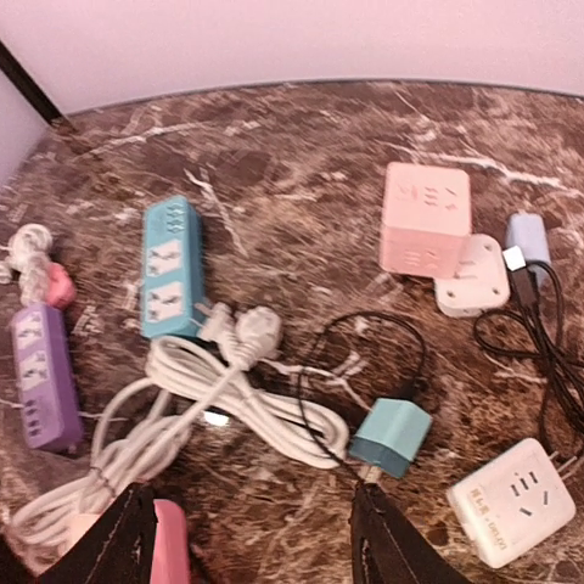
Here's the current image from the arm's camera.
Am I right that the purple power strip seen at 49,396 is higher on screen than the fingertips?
Yes.
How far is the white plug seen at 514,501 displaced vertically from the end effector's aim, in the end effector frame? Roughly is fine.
9 cm down relative to the gripper axis.
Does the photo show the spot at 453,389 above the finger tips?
Yes.
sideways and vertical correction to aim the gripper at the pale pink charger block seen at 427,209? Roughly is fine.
Go 12 cm right and 3 cm up.
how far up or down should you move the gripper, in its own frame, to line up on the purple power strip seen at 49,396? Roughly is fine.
It's 15 cm down in the gripper's frame.
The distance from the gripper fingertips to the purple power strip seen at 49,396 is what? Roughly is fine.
33 cm away.
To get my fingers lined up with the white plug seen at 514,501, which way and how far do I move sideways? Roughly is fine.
Roughly 14 cm right.
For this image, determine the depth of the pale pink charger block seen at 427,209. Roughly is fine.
That's 26 cm.
